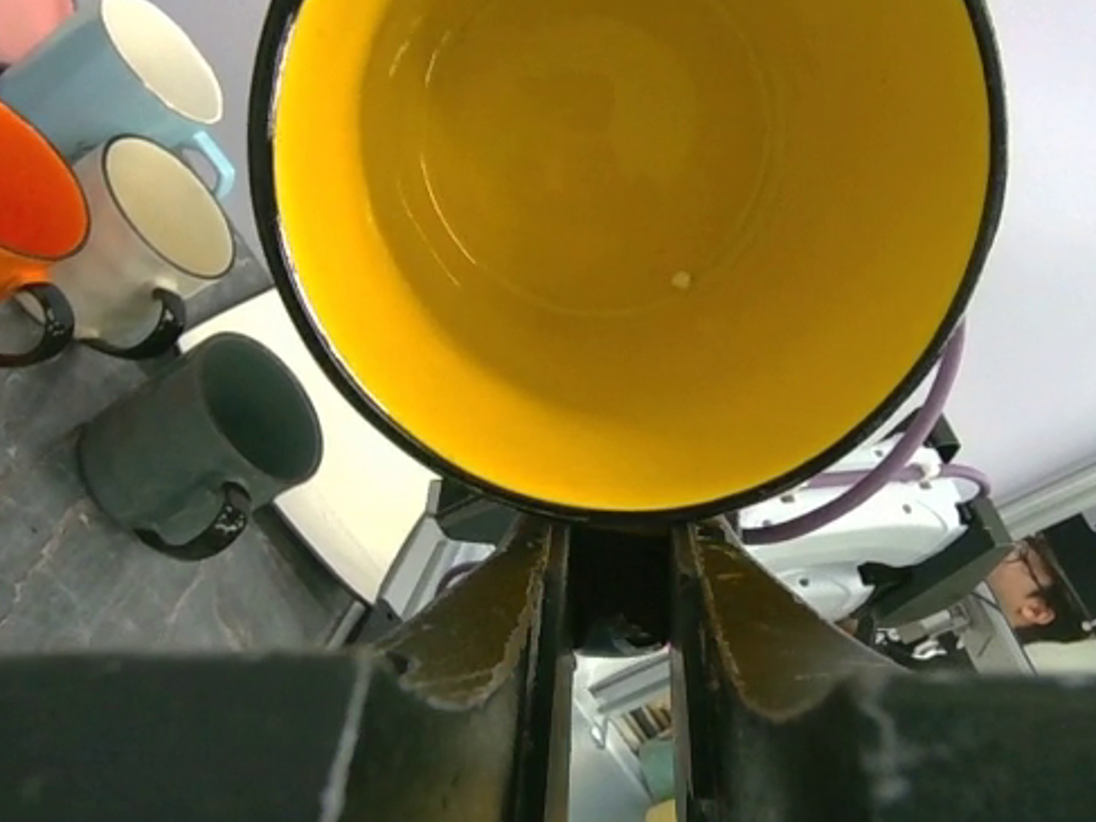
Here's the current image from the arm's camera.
Would the yellow mug at column 626, row 127 need a longer hook than the dark green mug at column 196, row 451 to pull it in to the camera?
no
If the blue mug at column 120, row 70 started tipping sideways toward the yellow mug at column 626, row 127, which side of the blue mug at column 120, row 70, right or left as the camera sees it, would need a brace?
right
Poking the dark green mug at column 196, row 451 so it moves away from the image's vertical centre line: right or left side?
right
If a sonar at the camera pinged, whose echo would come back first, the dark green mug at column 196, row 451 or the yellow mug at column 626, row 127?
the yellow mug
Suppose the yellow mug at column 626, row 127 is dragged straight away from the blue mug at column 120, row 70. Which way does it move in the camera's view, right or left?
right
